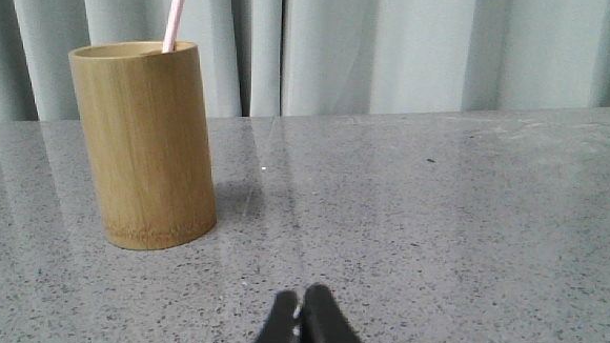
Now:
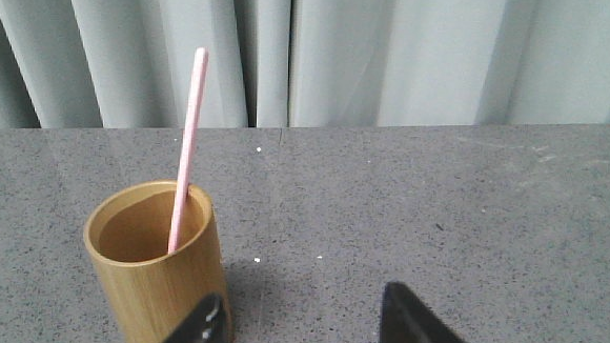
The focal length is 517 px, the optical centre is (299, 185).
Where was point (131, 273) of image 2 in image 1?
[112, 67]
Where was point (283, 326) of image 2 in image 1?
[269, 215]
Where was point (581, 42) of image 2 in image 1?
[552, 30]
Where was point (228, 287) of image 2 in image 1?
[213, 196]
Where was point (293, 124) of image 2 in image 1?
[286, 114]
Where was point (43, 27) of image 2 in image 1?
[54, 21]
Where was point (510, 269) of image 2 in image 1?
[505, 180]
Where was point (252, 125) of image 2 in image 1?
[246, 115]
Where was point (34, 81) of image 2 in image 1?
[39, 72]
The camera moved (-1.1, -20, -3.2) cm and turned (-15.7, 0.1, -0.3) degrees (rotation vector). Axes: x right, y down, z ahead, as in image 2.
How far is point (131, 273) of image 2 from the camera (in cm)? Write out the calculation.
In image 1: (112, 67)
Lens distortion: small
Corrected for the turn = (112, 67) rotated by (15.7, -0.1, 0.3) degrees = (91, -98)
Disparity in y = -98 - 273 = -371 px
Pixels from centre = -98 - 185 = -283 px
Depth = (focal length * move down - pixels from centre * move ahead) / disparity = (517 * (-20) - (-283) * (-3.2)) / (-371) = (-10340 - 905.6) / (-371) = -11245.6 / (-371) = 30.3 cm
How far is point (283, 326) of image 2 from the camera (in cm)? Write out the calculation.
In image 1: (269, 215)
Lens distortion: small
Corrected for the turn = (269, 215) rotated by (15.7, -0.1, 0.3) degrees = (268, 71)
Disparity in y = 71 - 326 = -255 px
Pixels from centre = 71 - 185 = -114 px
Depth = (focal length * move down - pixels from centre * move ahead) / disparity = (517 * (-20) - (-114) * (-3.2)) / (-255) = (-10340 - 364.8) / (-255) = -10704.8 / (-255) = 42.0 cm
